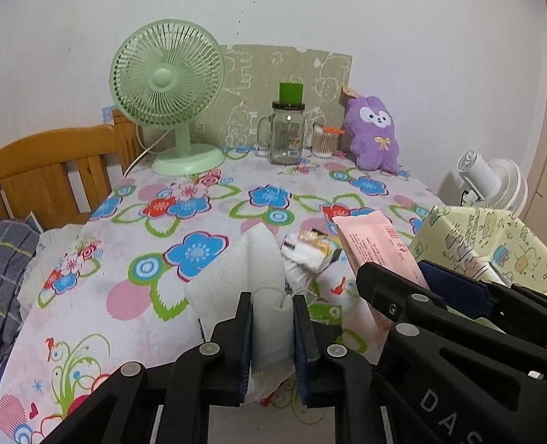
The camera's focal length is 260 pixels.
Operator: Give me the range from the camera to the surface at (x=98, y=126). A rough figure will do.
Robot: 54cm
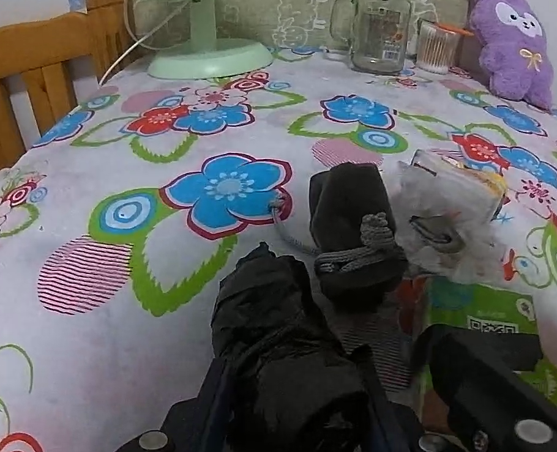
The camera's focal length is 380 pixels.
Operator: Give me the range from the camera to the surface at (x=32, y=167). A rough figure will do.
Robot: 28cm
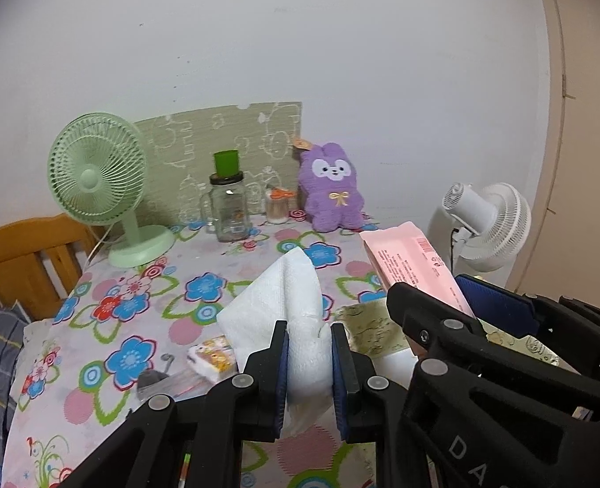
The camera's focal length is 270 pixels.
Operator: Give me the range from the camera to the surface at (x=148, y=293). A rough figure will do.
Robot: 41cm
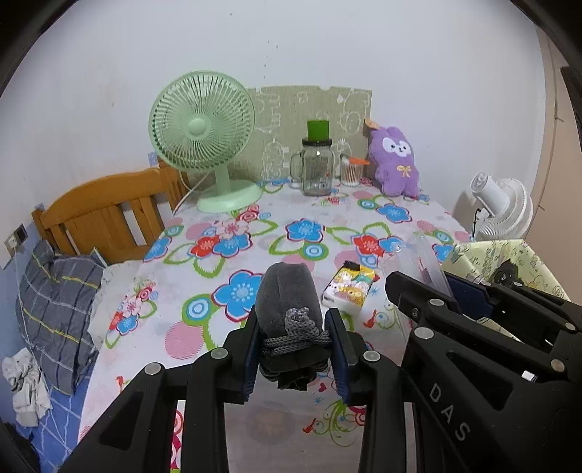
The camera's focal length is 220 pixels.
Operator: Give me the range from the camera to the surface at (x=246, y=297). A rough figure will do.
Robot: 30cm
